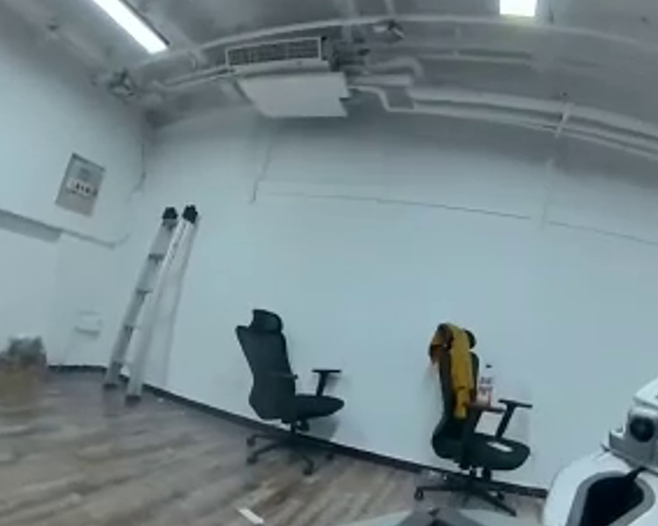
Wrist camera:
Between the point at (396, 73) and the point at (549, 229), the one closer to the camera is the point at (549, 229).
Between the point at (396, 73) and the point at (549, 229), the distance is 6 feet.
From the viewpoint of this photo, the point at (398, 466) is 8 feet away.
The 3D distance between the point at (366, 84) and the point at (196, 133) comes to 8 feet.
